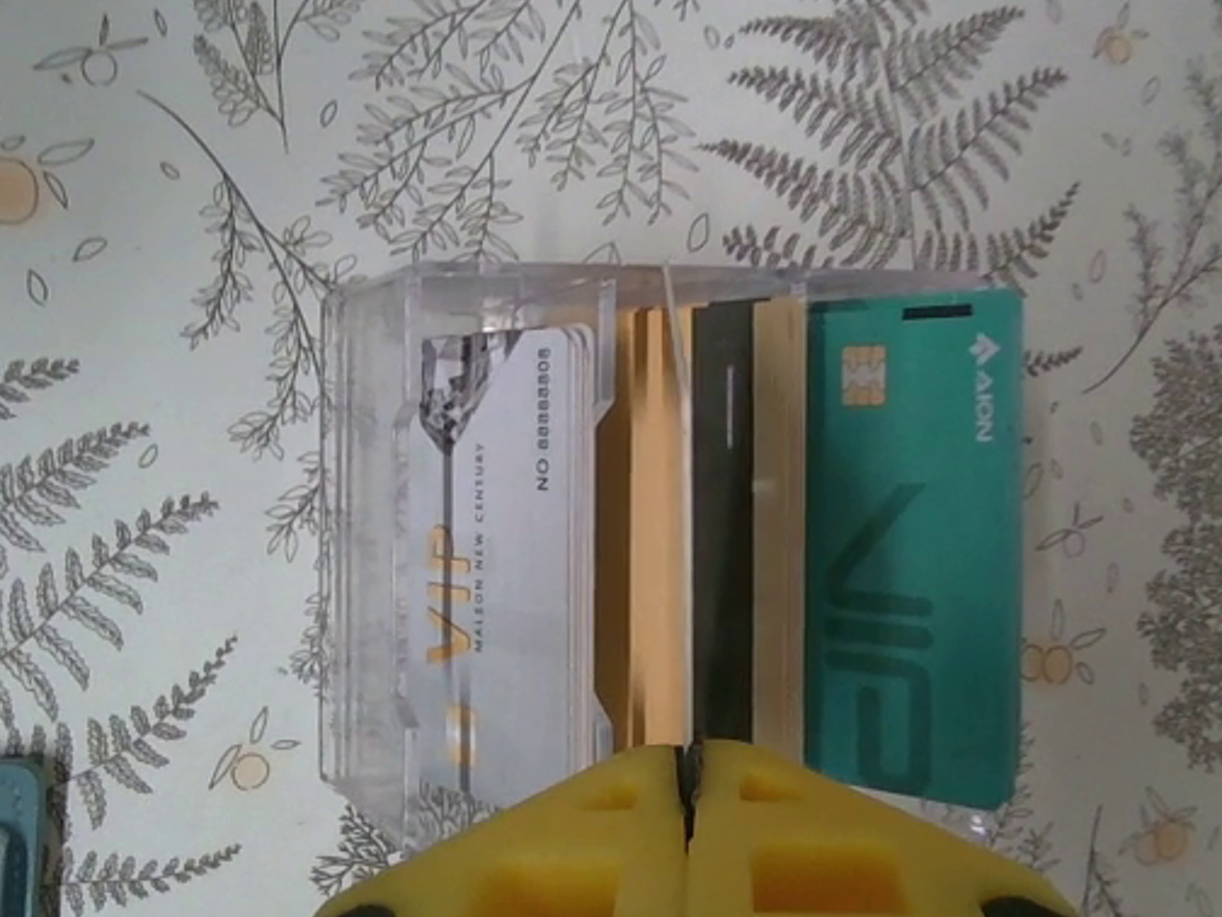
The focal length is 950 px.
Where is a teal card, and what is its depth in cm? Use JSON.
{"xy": [915, 374], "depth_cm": 16.8}
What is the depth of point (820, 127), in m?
0.228
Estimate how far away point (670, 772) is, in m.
0.083
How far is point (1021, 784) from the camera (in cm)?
24.2
